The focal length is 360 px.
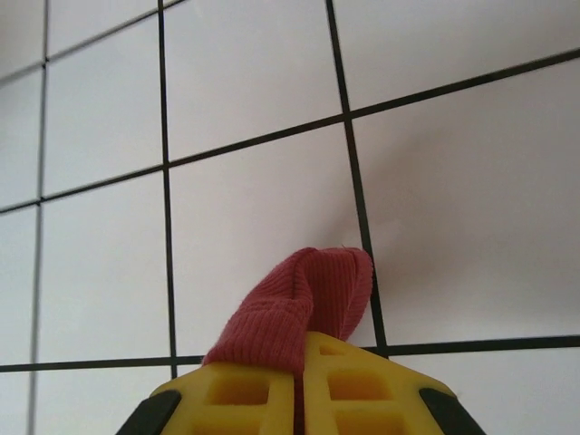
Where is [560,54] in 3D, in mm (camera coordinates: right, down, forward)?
(101, -62, 133)

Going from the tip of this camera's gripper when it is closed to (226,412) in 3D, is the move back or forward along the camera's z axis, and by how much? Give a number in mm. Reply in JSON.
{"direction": "back", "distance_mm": 35}

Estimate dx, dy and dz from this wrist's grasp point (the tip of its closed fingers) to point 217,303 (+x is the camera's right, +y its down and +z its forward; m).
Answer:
(-0.036, 0.004, 0.076)

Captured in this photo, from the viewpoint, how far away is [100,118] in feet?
0.714

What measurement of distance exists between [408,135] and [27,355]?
242 mm

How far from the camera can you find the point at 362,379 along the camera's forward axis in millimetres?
70

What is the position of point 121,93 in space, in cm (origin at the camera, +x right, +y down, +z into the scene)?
(-10.1, -7.7, 21.4)

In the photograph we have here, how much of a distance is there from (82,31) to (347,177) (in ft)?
0.695

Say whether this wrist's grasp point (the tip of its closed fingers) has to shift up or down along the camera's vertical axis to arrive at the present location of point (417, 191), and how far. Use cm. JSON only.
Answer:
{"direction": "up", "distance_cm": 4.6}

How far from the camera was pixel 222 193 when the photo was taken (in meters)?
0.177

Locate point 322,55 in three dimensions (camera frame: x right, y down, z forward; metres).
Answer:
(0.015, -0.078, 0.169)

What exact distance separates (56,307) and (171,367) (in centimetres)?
8.8

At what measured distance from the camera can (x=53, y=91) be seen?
0.238 m

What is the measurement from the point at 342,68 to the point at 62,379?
0.220 m

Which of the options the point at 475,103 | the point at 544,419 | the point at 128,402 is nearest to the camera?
the point at 544,419

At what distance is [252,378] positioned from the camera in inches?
2.72

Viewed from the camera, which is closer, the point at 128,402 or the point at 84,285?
the point at 128,402

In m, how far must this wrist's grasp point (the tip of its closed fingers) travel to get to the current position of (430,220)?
0.079

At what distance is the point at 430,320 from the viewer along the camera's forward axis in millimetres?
135

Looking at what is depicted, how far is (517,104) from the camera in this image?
0.135 m

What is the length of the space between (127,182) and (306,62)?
0.117 metres

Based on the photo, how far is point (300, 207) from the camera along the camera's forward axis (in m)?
0.161

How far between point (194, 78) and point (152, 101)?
2.9 cm

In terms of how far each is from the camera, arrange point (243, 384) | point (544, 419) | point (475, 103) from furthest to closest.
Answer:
point (475, 103), point (544, 419), point (243, 384)

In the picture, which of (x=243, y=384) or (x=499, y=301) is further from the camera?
(x=499, y=301)

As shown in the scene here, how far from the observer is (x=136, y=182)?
19.9 cm
